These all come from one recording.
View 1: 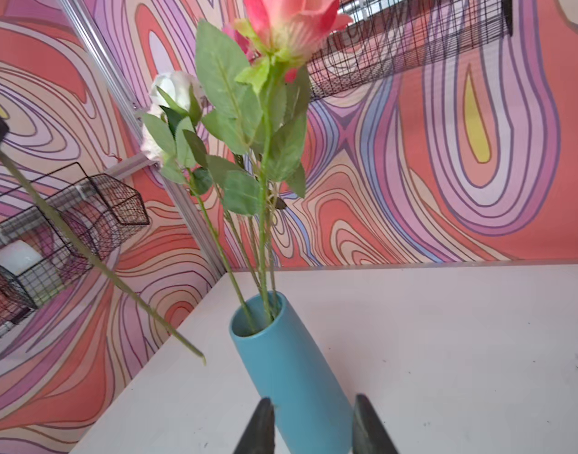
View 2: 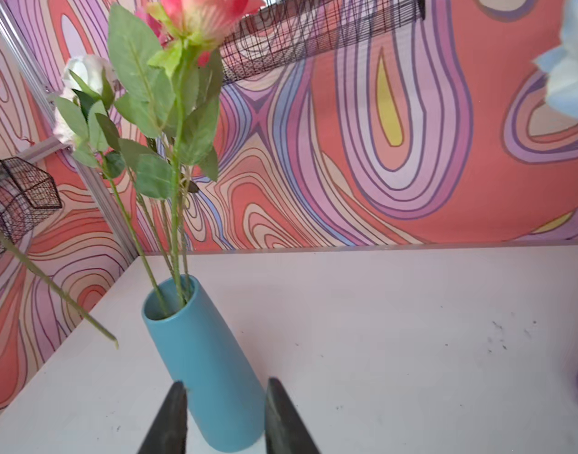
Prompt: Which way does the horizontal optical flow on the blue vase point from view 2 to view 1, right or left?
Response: Right.

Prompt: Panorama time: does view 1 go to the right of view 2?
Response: No.

